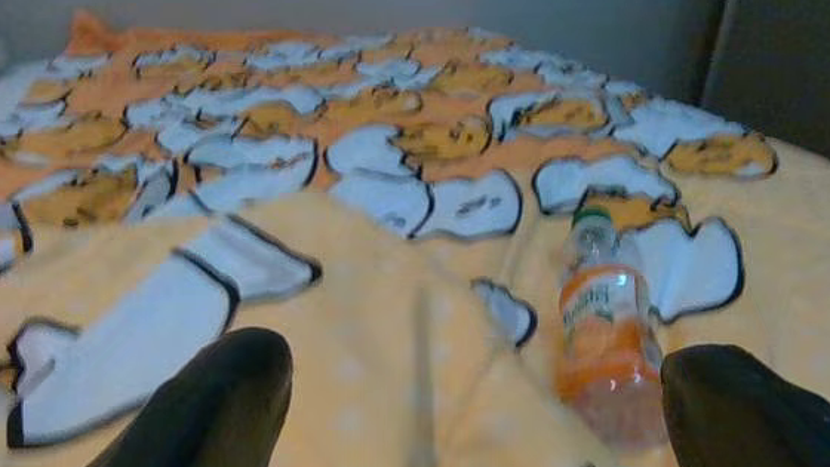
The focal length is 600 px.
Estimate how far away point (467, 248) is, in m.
0.443
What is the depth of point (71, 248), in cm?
38.0
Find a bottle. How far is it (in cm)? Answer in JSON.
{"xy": [609, 355], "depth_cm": 31.0}
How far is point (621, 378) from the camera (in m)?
0.300
